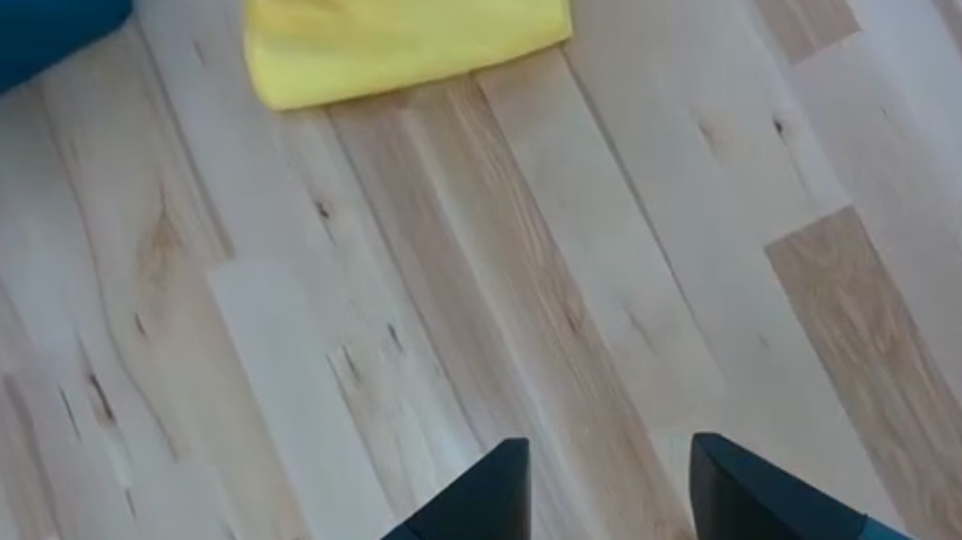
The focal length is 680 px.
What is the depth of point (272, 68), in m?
0.345
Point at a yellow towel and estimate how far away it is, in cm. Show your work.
Position in the image: (400, 26)
Edges: (243, 37), (569, 37)
Apparent size = 569 - 243 = 326 px
Actual size ~ 16.7 cm
Depth = focal length * actual size / apparent size = 680 * 16.7 / 326 = 34.8 cm
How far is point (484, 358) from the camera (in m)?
0.337
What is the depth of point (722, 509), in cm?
9.0
